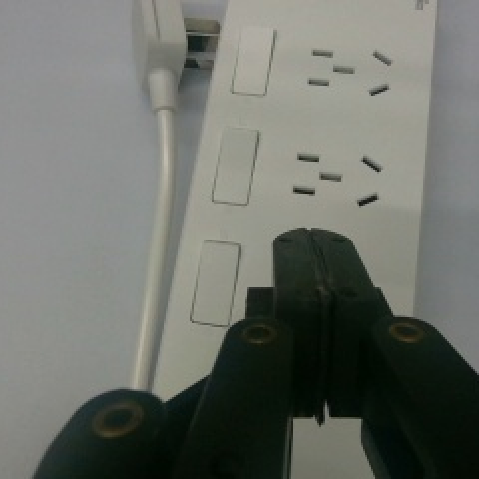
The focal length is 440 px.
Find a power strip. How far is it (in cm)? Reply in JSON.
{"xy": [314, 144], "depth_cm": 16.0}
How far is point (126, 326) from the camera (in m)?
0.175
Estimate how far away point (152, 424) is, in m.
0.056
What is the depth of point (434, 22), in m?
0.167
